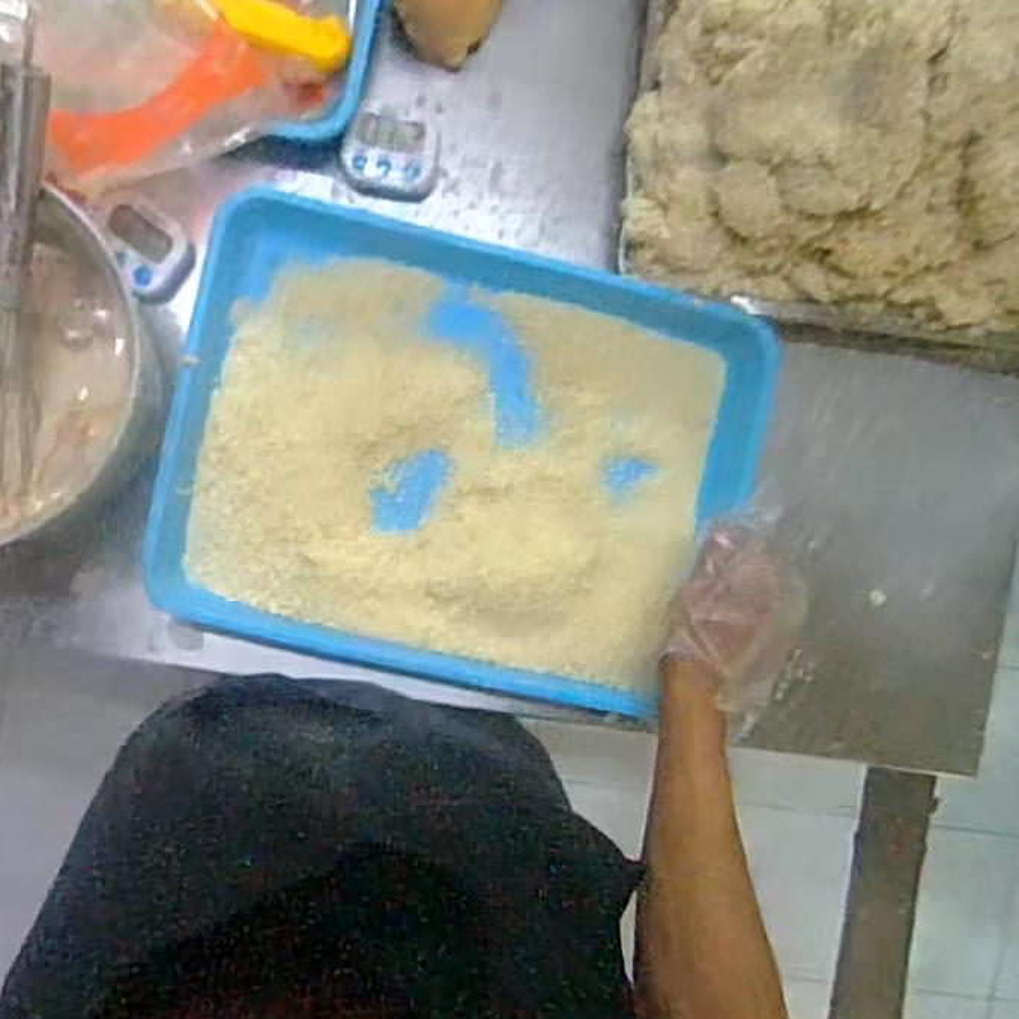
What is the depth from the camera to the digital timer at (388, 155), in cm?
64.5
